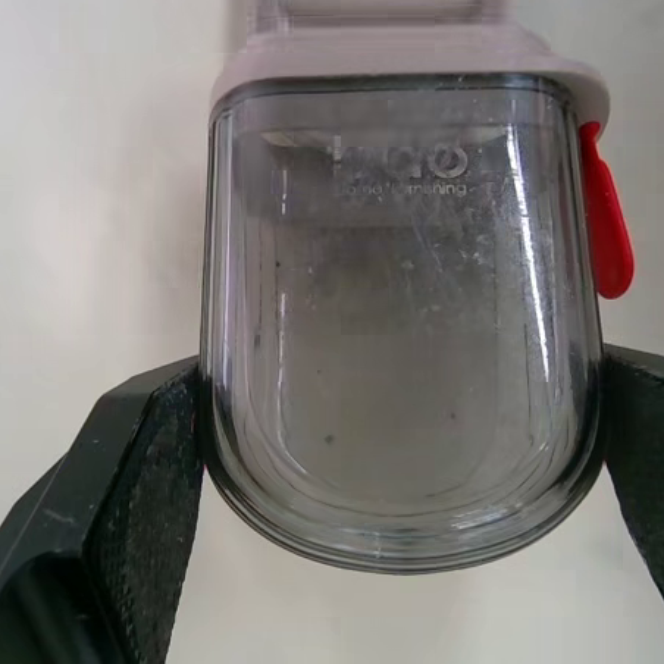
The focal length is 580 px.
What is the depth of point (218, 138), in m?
0.097
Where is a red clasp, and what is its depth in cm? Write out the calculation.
Position in the image: (610, 231)
Endpoints: (590, 123), (619, 297)
Span in pixels = sqrt((619 - 590)^2 + (297 - 123)^2) = 176 px
True span ≈ 3.0 cm
Distance = focal length * true span / span in pixels = 580 * 3.0 / 176 = 9.9 cm
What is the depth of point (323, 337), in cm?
9.0
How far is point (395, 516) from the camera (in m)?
0.087
